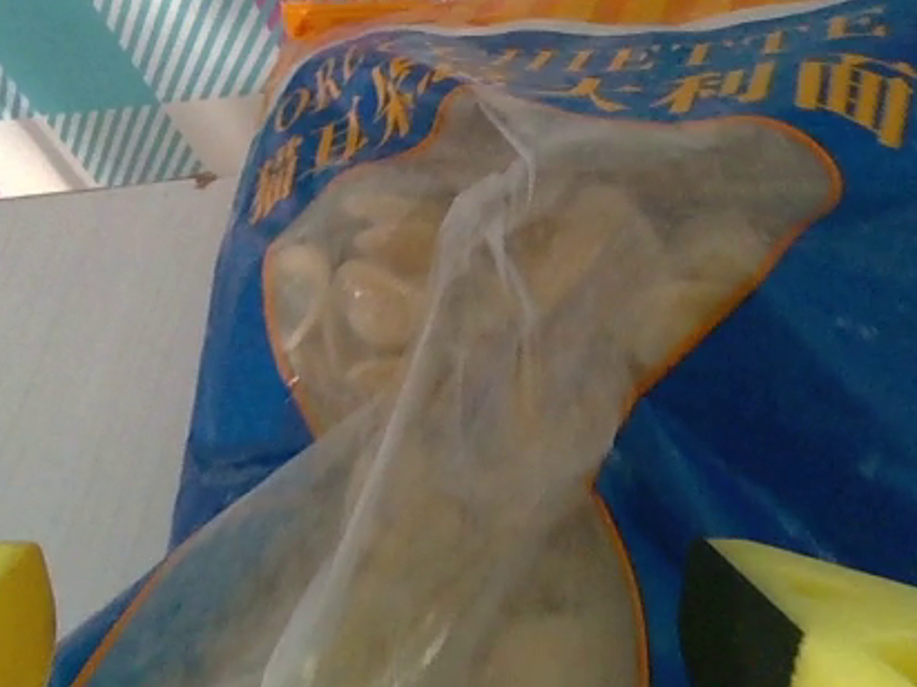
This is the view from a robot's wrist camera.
1. Find a blue bag and give the pixel.
(900, 389)
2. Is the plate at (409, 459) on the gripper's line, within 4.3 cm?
No plate in this image.
